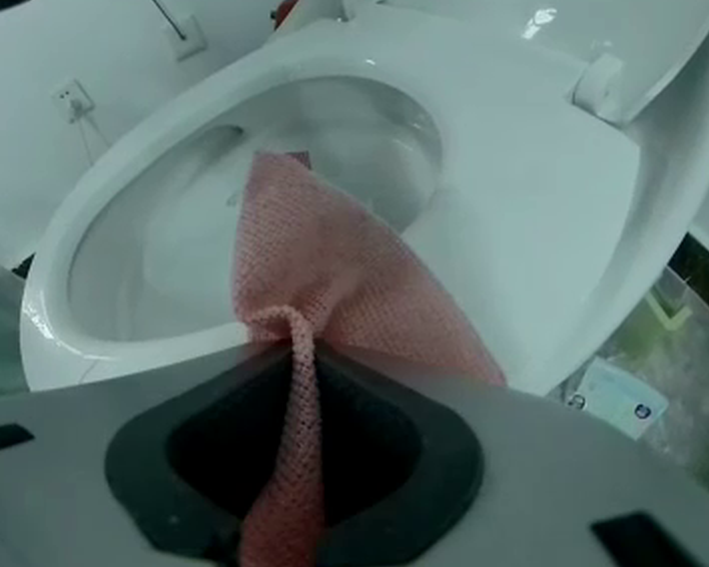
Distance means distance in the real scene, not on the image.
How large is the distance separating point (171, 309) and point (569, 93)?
0.36 meters

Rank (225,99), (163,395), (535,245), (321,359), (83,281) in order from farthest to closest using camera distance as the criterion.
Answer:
(225,99), (83,281), (535,245), (321,359), (163,395)

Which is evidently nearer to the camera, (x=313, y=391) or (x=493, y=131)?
(x=313, y=391)

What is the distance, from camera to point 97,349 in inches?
5.52

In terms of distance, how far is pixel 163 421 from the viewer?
2.29 inches

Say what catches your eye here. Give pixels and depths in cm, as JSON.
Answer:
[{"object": "cloth", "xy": [329, 281], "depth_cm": 12.0}]

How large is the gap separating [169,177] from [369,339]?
1.035 ft

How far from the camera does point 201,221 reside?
0.32 meters

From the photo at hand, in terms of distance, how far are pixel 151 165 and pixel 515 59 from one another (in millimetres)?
326

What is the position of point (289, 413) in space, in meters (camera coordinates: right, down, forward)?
(-0.021, 0.047, 0.107)

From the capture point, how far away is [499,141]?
147 millimetres

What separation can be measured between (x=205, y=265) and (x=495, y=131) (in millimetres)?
292

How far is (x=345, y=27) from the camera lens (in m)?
0.24

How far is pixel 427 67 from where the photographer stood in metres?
0.18

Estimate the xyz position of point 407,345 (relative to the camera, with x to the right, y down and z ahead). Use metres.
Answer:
(0.021, 0.025, 0.125)

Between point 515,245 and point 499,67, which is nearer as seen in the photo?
point 515,245

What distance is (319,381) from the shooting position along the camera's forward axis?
105mm

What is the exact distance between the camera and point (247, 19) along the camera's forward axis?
0.55 metres
